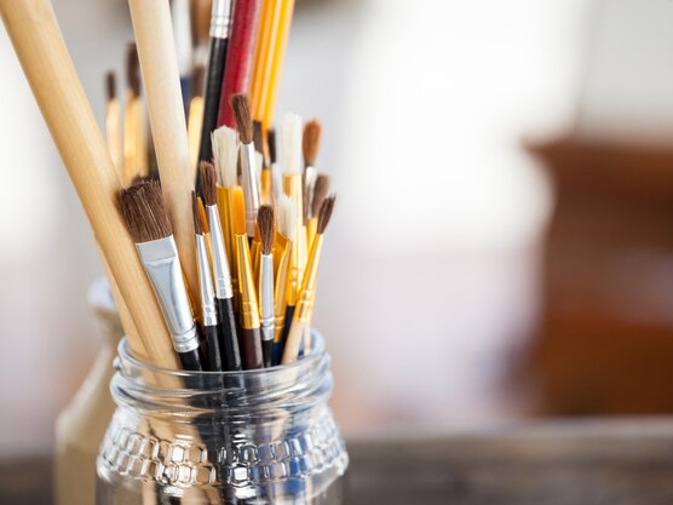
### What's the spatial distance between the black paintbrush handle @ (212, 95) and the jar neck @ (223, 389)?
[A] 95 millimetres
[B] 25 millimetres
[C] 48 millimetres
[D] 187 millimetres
A

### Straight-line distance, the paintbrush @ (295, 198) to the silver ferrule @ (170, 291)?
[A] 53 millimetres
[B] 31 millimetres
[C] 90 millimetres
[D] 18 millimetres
A

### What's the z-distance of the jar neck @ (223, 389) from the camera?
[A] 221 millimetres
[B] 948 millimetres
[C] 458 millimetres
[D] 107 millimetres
C

